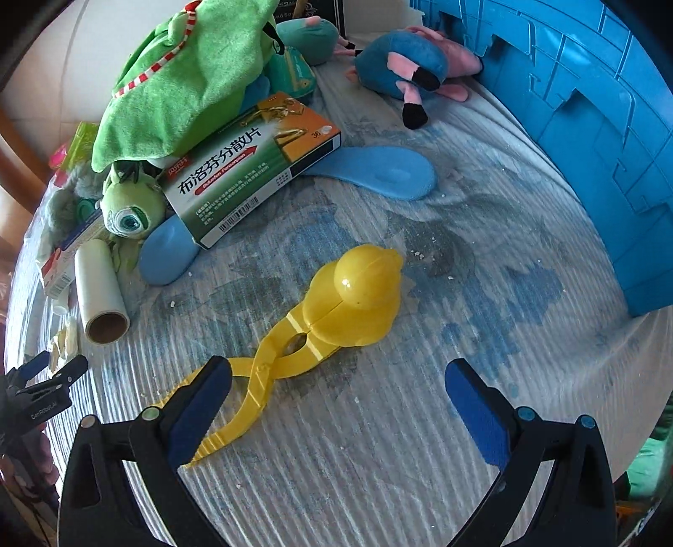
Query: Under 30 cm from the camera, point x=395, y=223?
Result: Yes.
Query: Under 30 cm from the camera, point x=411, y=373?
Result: Yes.
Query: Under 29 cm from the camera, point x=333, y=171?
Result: Yes.
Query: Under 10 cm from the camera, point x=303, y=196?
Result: No.
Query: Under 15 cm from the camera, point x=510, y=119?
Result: No.
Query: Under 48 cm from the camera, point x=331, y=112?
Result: Yes.
